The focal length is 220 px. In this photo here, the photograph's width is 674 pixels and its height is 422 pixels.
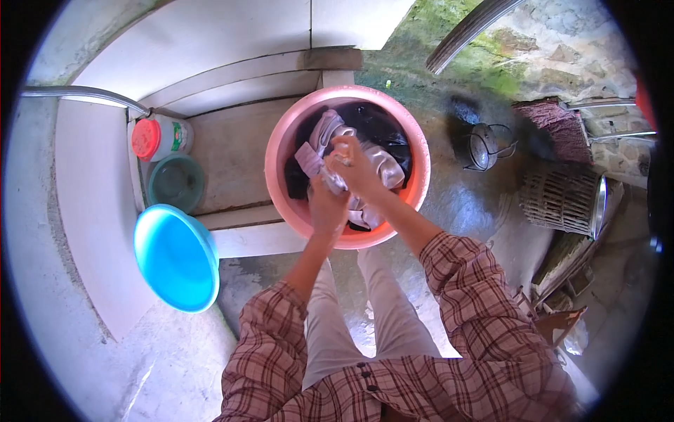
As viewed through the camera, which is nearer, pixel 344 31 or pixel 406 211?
pixel 406 211

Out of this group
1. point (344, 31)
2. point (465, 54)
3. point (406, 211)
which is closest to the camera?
point (406, 211)

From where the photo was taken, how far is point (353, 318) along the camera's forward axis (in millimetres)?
1130

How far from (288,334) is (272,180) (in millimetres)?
339

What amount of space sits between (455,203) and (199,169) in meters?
1.277

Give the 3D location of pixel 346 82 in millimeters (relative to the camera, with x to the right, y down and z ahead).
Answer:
(32, -342, 573)

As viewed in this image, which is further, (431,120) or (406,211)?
(431,120)

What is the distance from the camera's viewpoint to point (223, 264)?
3.401ft

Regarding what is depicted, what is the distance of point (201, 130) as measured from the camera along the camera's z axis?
2.464 ft

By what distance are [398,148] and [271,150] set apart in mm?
302

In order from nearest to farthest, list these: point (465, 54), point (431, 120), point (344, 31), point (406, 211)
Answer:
1. point (406, 211)
2. point (344, 31)
3. point (465, 54)
4. point (431, 120)

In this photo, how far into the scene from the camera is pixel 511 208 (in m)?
1.155

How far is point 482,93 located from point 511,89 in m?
0.177

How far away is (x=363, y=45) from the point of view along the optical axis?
551mm

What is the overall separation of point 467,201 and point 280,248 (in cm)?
106.9

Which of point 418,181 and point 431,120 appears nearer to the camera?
point 418,181

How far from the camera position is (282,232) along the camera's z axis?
649 millimetres

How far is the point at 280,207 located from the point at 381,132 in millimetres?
299

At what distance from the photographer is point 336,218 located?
0.382 m

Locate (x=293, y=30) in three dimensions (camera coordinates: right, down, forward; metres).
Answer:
(-0.110, -0.439, 0.434)

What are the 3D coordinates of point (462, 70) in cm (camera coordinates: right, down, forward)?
(54.6, -54.7, 69.1)

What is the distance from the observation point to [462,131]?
1049 mm

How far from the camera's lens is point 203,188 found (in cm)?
78.3
